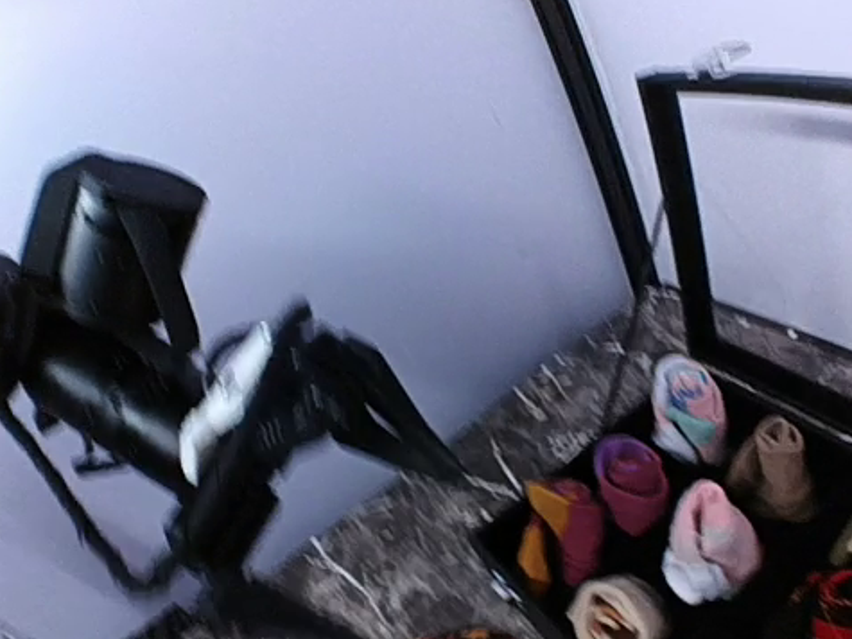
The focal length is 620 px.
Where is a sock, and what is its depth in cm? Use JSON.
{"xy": [626, 467], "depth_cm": 42.5}
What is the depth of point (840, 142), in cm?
41.6
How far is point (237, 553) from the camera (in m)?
0.24
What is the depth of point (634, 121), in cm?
63.7
